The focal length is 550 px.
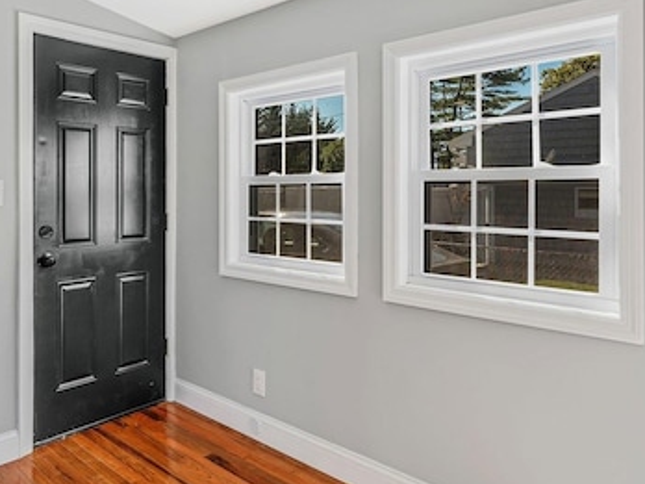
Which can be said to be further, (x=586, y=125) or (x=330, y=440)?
(x=330, y=440)

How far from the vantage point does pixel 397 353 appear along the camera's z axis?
2.40 m

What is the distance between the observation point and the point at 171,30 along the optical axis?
124 inches

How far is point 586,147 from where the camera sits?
76.8 inches

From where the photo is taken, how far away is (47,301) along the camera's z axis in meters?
2.83

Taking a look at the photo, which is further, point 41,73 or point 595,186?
point 41,73

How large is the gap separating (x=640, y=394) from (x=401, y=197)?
1077 mm

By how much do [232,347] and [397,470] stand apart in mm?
1140

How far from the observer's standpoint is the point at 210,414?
10.7ft

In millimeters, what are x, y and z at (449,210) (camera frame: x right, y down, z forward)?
(529, -139, 2333)

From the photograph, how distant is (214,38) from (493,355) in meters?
2.24

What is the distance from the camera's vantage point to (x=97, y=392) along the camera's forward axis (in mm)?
3079

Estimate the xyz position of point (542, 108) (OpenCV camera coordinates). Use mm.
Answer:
(810, -500, 2044)

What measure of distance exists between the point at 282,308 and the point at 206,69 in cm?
145

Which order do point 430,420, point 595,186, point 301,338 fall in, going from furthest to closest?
point 301,338
point 430,420
point 595,186

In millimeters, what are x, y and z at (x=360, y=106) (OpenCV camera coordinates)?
(167, -613, 2441)

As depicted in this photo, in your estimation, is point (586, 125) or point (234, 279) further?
point (234, 279)

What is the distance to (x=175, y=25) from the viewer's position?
10.1 ft

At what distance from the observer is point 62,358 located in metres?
2.91

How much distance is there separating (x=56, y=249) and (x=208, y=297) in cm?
88

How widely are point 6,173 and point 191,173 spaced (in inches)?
39.4

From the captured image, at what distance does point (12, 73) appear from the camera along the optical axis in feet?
8.52

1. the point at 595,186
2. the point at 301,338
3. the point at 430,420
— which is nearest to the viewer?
the point at 595,186
